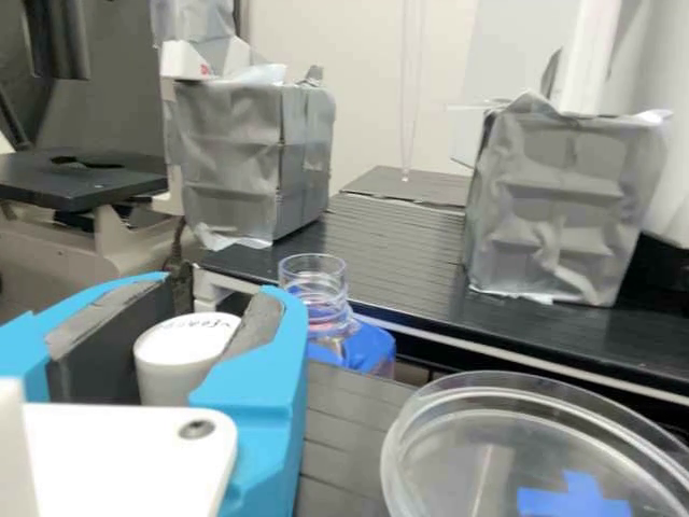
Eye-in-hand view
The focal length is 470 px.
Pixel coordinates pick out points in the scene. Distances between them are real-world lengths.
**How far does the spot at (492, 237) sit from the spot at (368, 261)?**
approx. 9.1cm

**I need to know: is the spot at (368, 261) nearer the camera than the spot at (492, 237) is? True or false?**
false

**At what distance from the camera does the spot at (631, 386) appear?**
approx. 22.9cm

